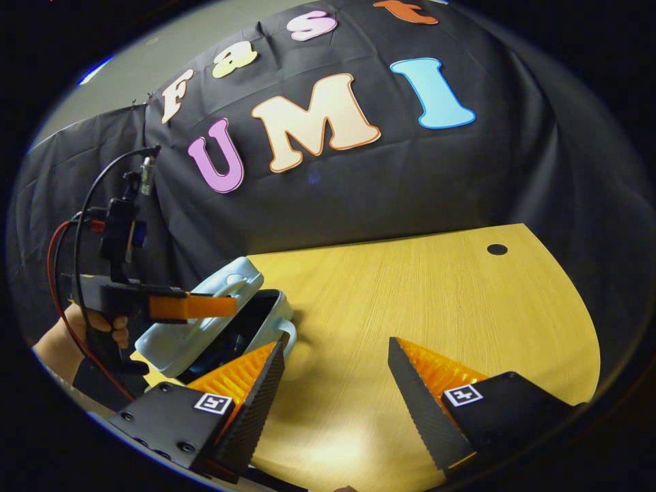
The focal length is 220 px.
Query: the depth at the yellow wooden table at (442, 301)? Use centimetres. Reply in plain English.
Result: The photo places the yellow wooden table at (442, 301) at a depth of 40.3 centimetres.
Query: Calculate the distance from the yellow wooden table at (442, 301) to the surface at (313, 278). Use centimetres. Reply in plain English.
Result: Measured point to point, the yellow wooden table at (442, 301) and the surface at (313, 278) are 37.7 centimetres apart.
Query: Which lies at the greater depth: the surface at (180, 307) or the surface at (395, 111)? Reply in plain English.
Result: Of the surface at (180, 307) and the surface at (395, 111), the camera is farther from the surface at (395, 111).
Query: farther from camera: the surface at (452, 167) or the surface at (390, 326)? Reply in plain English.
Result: Seen from the camera, of the surface at (452, 167) and the surface at (390, 326) the further one is the surface at (452, 167).
